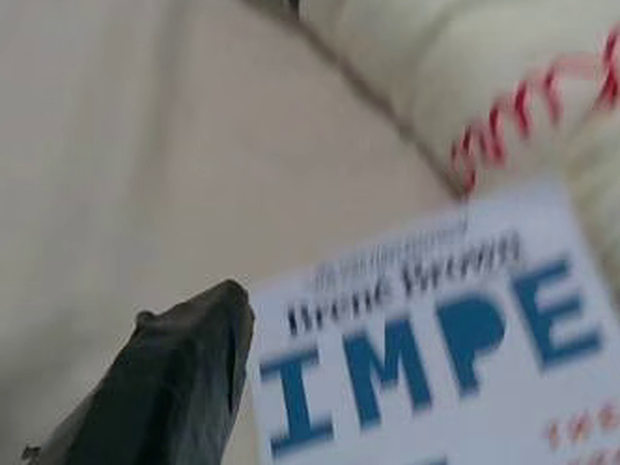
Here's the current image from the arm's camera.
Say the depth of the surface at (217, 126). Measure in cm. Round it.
41cm.
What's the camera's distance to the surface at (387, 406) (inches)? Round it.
11in.
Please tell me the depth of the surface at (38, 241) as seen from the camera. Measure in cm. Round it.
37cm.
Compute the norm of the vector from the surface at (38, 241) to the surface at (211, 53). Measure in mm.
146mm.
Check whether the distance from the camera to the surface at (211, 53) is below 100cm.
Yes.
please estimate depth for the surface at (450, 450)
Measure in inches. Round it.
10in.
